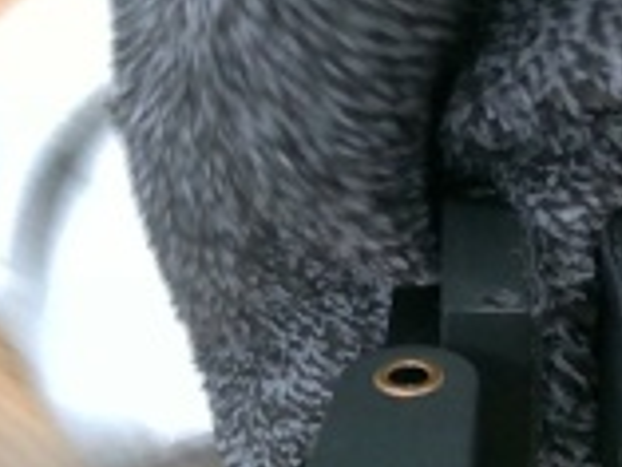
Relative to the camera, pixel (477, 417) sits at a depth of 6.6cm.
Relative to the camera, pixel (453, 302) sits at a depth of 7.6cm.
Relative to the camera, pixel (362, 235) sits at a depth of 9.4cm.
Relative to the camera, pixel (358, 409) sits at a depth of 6.8cm.
